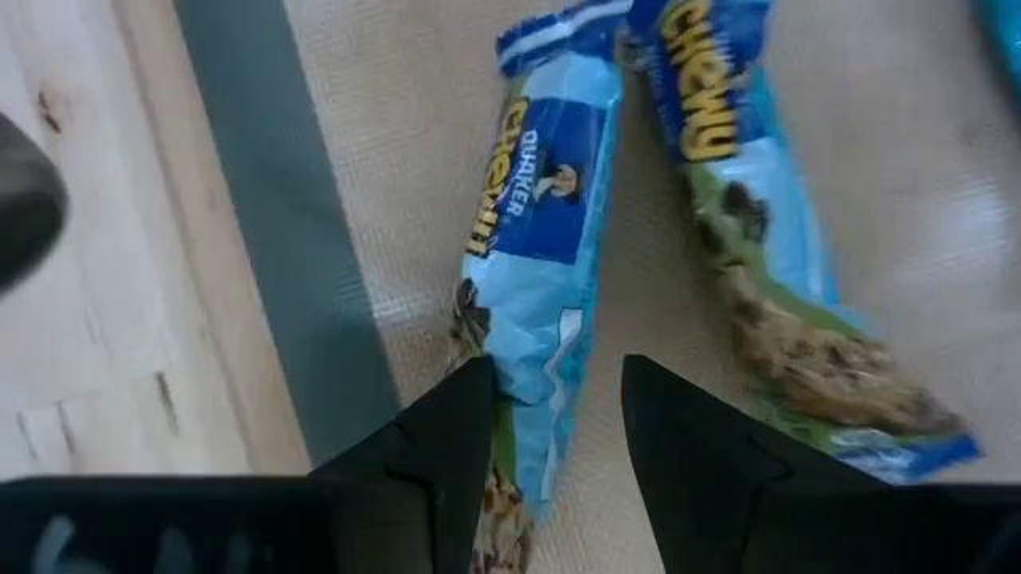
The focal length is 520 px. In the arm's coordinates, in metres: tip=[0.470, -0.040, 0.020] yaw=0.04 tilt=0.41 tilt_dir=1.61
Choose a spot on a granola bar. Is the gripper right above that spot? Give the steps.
Granola bar: at (535, 319)
Spot straight below the gripper: (562, 382)
Error right in the picture ≈ -0.005 m
Error up in the picture ≈ 0.013 m
Picture right, in the arm's axes = (cos(yaw), sin(yaw)) = (cos(0.04), sin(0.04)) = (0.999, 0.040)
Picture up, in the arm's axes = (-sin(yaw), cos(yaw)) = (-0.040, 0.999)
Move = error right · picture right + error up · picture up = -0.005 · (0.999, 0.040) + 0.013 · (-0.040, 0.999) = (-0.006, 0.013) m
New position = tip + move = (0.470, -0.040) + (-0.006, 0.013) = (0.464, -0.027) m
Distance to move = √((-0.006)² + 0.013²) = 0.014 m
Lined up (within 0.02 m)? 0.014 < 0.02, so yes
